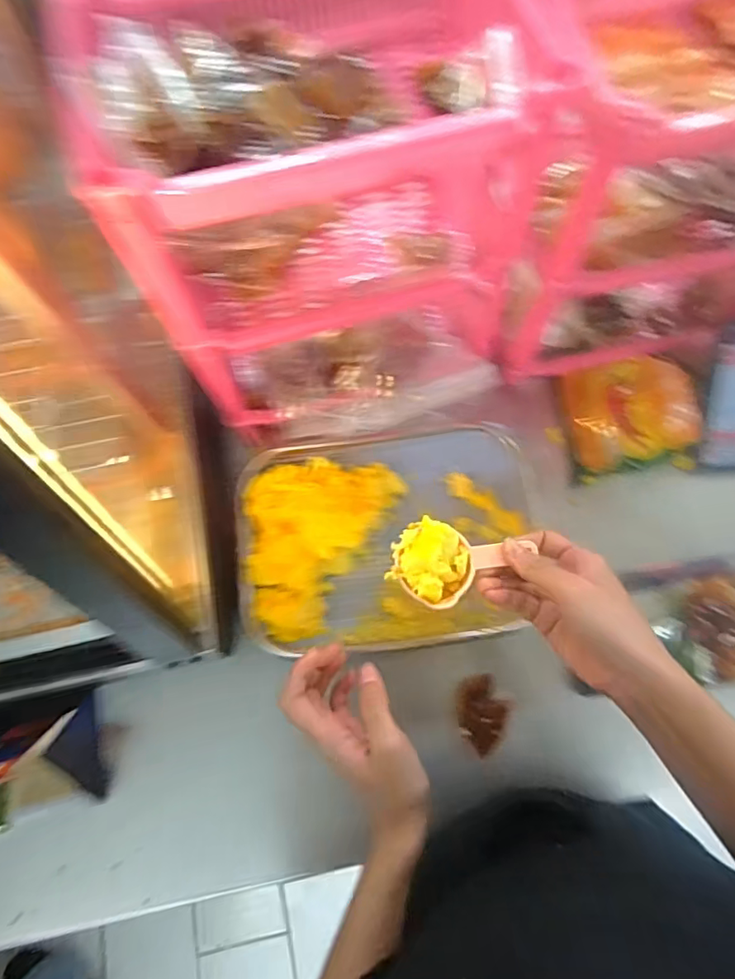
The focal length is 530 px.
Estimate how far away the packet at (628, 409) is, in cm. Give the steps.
Opposite edges: (564, 429), (698, 399)
Actual size ≈ 14.9 cm
Size in the image = √((698 - 564)² + (429 - 399)²) = 137 px
Distance from the camera = focal length · actual size / size in the image = 530 · 14.9 / 137 = 57.6 cm
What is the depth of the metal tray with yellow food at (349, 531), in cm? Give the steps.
Opposite edges: (236, 529), (530, 529)
Actual size ≈ 30.3 cm
Size in the image = 530 - 236 = 294 px
Distance from the camera = focal length · actual size / size in the image = 530 · 30.3 / 294 = 54.6 cm
